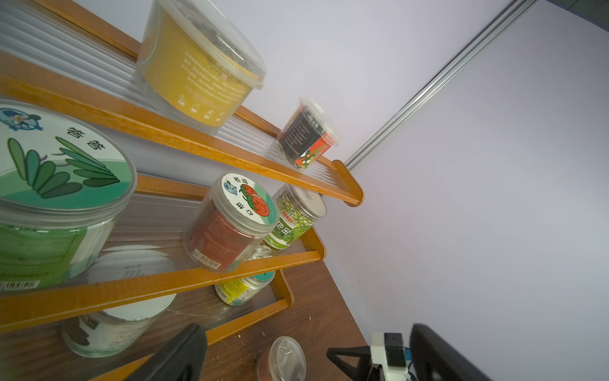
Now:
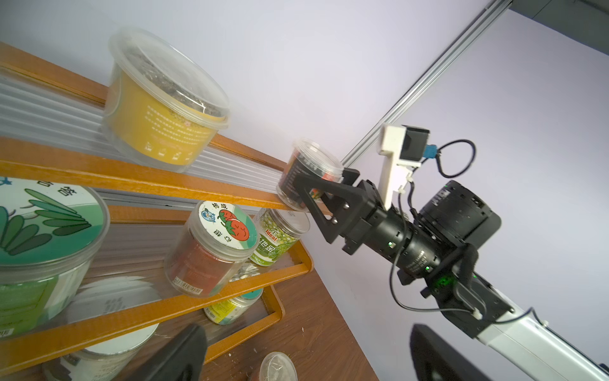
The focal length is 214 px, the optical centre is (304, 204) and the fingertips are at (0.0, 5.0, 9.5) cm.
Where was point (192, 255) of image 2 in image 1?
[213, 226]
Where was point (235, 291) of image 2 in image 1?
[251, 270]
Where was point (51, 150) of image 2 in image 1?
[88, 89]
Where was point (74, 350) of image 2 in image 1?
[97, 309]
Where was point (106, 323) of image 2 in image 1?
[128, 287]
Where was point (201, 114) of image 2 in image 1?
[239, 67]
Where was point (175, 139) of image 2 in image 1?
[210, 94]
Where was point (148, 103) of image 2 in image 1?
[187, 49]
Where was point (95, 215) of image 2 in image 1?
[123, 172]
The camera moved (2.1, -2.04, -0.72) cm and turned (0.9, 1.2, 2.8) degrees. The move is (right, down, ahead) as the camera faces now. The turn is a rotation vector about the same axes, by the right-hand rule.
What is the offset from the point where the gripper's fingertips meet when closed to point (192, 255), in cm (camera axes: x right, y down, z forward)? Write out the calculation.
Same point in image 1: (213, 226)
Lens distortion: small, but non-square pixels can throw off triangulation
Depth by eye: about 23.1 cm
Right of the camera: about -12.1 cm
Down from the camera: about 5.1 cm
Offset = (right, down, depth) - fingertips = (-12.1, 5.1, 23.1) - (0.0, 5.0, 9.5) = (-12.1, 0.1, 13.6) cm
Is that point where the fingertips would close? no
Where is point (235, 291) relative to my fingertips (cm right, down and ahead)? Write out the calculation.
Same point in image 1: (251, 270)
Lens distortion: small, but non-square pixels can throw off triangulation
Depth by eye: about 30.3 cm
Right of the camera: about -9.8 cm
Down from the camera: about 11.5 cm
Offset = (right, down, depth) - fingertips = (-9.8, 11.5, 30.3) - (0.0, 5.0, 9.5) = (-9.8, 6.5, 20.8) cm
Is that point where the fingertips would close? no
